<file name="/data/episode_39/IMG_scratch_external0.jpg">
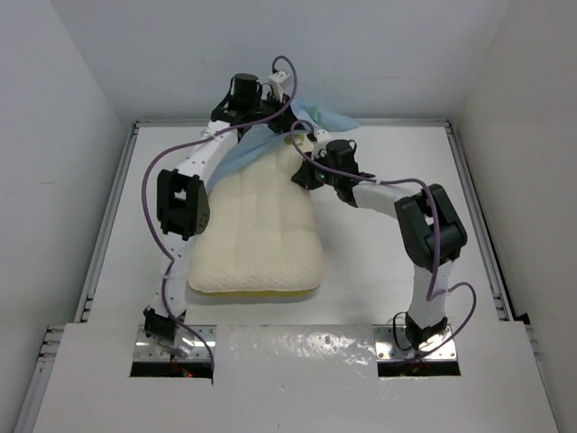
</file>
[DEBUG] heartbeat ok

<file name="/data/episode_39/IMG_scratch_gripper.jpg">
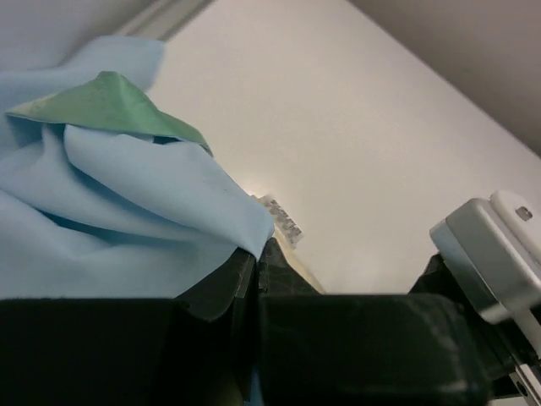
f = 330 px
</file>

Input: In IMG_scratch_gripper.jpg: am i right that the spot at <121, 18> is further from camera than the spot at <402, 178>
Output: No.
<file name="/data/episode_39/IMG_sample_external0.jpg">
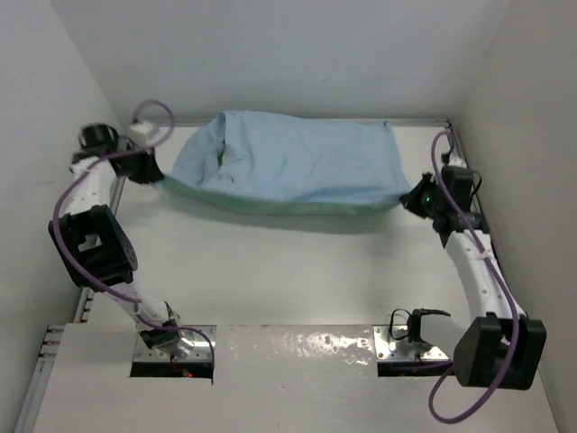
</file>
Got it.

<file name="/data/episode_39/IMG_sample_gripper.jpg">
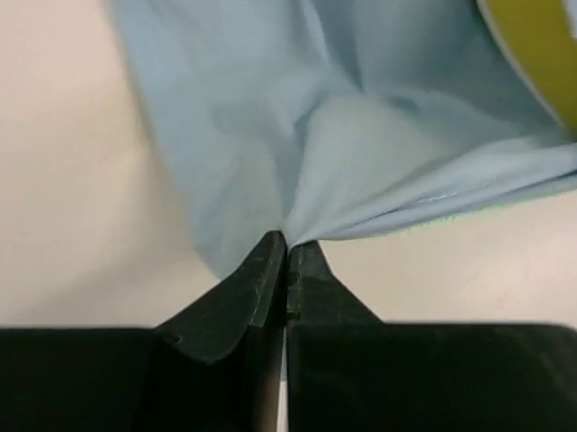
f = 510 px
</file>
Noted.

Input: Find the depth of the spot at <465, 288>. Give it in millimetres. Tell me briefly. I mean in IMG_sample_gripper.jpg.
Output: Along the camera's viewing axis, the spot at <465, 288> is 318 millimeters out.
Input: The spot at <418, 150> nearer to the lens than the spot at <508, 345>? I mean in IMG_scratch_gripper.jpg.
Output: No.
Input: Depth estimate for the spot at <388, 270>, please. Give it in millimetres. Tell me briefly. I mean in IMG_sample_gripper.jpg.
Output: The spot at <388, 270> lies at roughly 314 millimeters from the camera.
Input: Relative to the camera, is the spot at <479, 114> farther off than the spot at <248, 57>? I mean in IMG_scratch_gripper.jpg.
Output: Yes.
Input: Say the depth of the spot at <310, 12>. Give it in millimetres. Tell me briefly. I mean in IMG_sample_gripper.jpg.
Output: The distance from the camera to the spot at <310, 12> is 265 millimeters.
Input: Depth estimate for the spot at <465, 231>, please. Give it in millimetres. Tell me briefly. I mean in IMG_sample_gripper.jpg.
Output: The z-distance from the camera to the spot at <465, 231> is 313 millimeters.
